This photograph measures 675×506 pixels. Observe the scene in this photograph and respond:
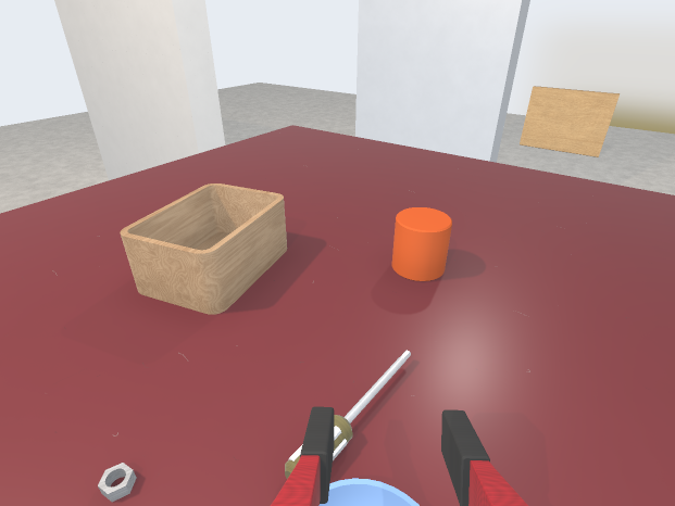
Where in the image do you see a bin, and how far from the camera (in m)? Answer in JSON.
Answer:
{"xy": [201, 229], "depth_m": 0.475}

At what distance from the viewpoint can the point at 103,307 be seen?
38.2cm

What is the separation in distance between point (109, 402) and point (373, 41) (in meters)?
1.510

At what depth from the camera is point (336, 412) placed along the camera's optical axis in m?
0.284

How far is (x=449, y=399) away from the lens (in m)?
0.293

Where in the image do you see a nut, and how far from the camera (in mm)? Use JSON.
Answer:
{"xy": [112, 477], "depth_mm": 240}

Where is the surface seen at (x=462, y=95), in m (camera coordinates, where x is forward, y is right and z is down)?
(1.380, 0.429, -0.543)

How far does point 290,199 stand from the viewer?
603 millimetres

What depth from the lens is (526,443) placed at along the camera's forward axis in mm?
263

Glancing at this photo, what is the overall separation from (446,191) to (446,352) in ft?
1.168

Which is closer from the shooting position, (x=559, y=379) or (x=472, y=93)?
(x=559, y=379)

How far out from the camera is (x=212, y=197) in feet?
1.574

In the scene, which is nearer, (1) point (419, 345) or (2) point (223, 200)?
(1) point (419, 345)

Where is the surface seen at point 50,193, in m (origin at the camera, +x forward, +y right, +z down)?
(2.294, -1.620, -0.335)

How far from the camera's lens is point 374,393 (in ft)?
0.928

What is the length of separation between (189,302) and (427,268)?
0.234m

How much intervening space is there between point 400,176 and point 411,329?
0.388 metres

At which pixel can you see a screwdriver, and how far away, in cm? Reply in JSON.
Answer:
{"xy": [344, 422], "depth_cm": 25.5}

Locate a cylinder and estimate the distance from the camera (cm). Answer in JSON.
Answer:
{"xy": [421, 243], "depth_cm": 39.6}

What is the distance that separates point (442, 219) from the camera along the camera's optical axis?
1.344 ft

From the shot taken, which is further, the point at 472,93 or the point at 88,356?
the point at 472,93
